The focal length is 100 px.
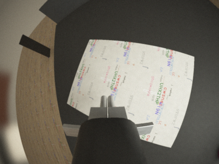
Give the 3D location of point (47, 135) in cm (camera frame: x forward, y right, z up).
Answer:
(140.7, -121.5, -104.7)

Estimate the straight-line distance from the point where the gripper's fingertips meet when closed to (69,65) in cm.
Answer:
20.3

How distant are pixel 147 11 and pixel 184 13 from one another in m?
0.12

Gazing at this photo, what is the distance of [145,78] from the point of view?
0.639ft

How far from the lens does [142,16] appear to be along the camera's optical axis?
0.23 metres

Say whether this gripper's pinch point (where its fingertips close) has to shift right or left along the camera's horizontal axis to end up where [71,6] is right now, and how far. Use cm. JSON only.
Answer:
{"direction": "left", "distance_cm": 21.0}

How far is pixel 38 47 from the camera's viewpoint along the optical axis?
1.51m

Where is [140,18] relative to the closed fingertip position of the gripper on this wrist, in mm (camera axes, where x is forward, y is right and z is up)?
(69, 93, 214)

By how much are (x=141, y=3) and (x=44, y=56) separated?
2392 mm

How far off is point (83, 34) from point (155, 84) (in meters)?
0.27

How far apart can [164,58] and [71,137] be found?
12.71 inches

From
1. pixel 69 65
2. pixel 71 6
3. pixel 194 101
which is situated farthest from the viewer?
pixel 71 6

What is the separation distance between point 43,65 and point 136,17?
89.17 inches

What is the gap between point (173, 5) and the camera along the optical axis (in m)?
0.19

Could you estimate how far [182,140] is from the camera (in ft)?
0.44

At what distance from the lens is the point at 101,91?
0.747 feet

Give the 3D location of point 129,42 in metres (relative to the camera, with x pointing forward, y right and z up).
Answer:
(0.225, 0.050, 0.100)

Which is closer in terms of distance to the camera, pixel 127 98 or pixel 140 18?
pixel 127 98

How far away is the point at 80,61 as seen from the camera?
0.28 m

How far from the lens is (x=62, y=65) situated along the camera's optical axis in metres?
0.30

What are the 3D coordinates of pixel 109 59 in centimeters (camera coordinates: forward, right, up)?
(23.7, 0.0, 5.6)

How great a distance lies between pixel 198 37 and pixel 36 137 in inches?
114.03

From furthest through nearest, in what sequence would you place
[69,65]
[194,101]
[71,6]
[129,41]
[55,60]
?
[71,6] → [55,60] → [69,65] → [129,41] → [194,101]

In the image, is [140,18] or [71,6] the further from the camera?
[71,6]

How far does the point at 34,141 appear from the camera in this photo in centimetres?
161.3

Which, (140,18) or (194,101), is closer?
(194,101)
